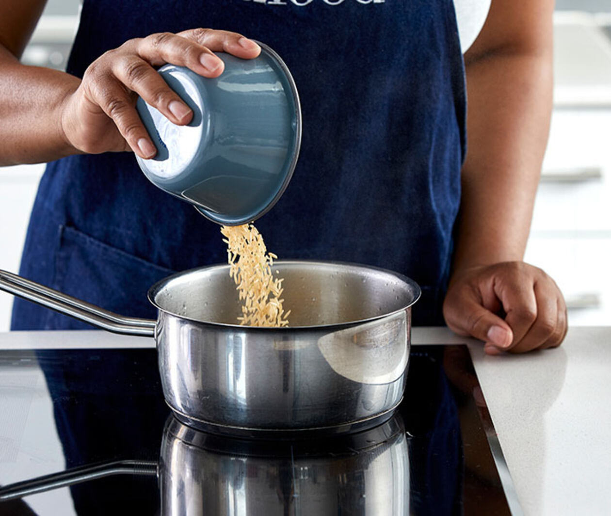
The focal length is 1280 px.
> what is distance of the blue ceramic bowl to the camera
Measure in m. A rough figure will do.
0.82 m.
> How wide do my fingers need to spread to hold the blue ceramic bowl (m)? A rough figure will do.
0.11 m.
